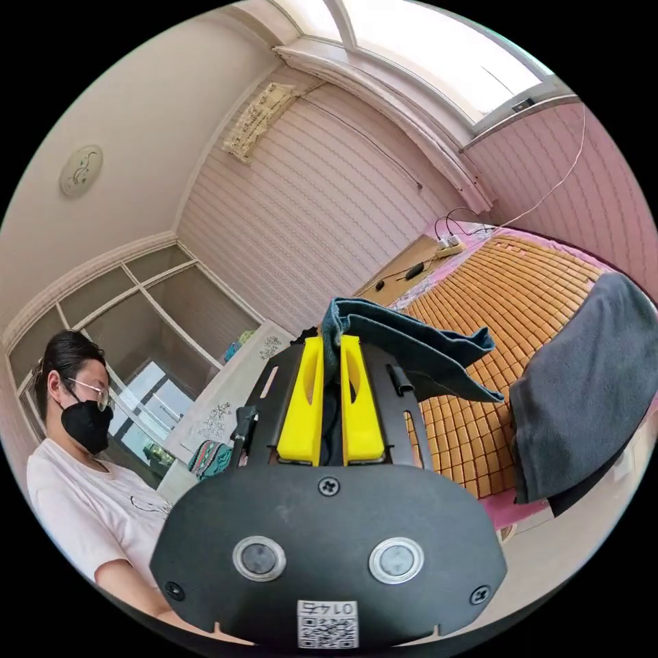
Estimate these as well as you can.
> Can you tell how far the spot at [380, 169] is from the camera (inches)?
53.4 in.
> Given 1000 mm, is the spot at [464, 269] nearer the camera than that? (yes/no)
Yes.
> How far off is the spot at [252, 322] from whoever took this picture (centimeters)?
234.3 cm.
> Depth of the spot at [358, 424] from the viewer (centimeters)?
6.7 cm.
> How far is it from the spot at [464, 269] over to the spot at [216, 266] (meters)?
2.571 m.
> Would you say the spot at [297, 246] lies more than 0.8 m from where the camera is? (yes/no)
Yes.
